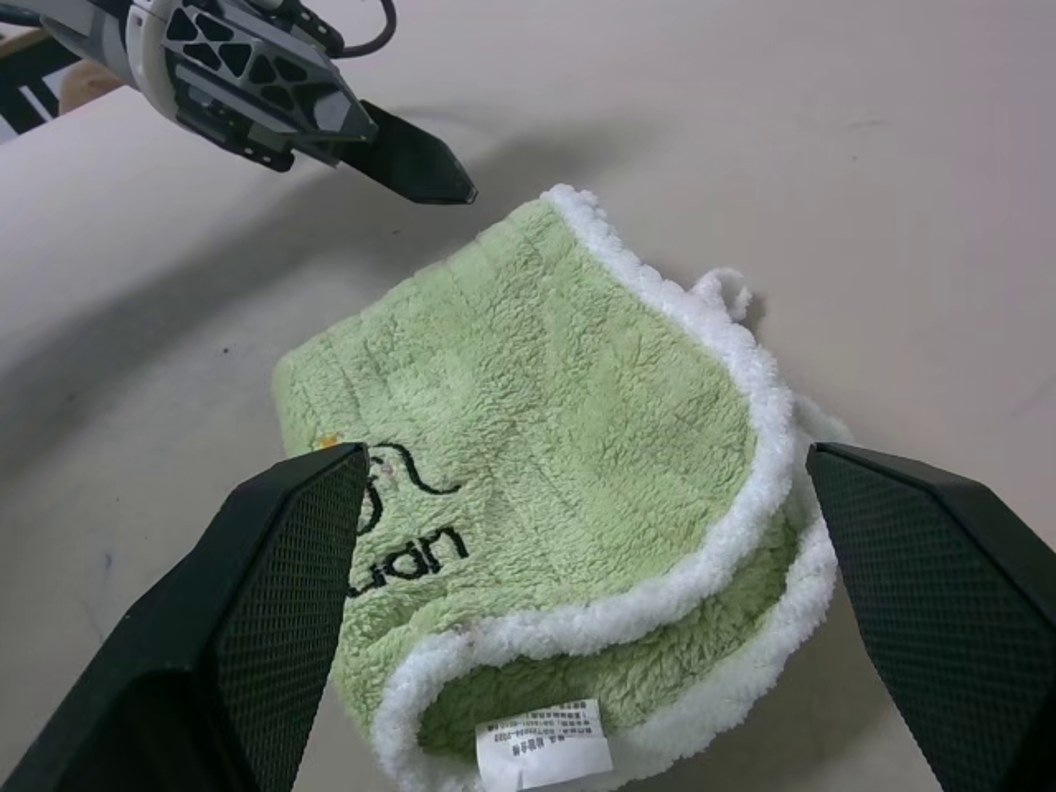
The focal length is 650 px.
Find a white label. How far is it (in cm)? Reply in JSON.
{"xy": [545, 746], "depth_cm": 12.3}
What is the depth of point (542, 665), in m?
0.133
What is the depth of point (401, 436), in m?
0.185
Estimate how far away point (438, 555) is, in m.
0.154
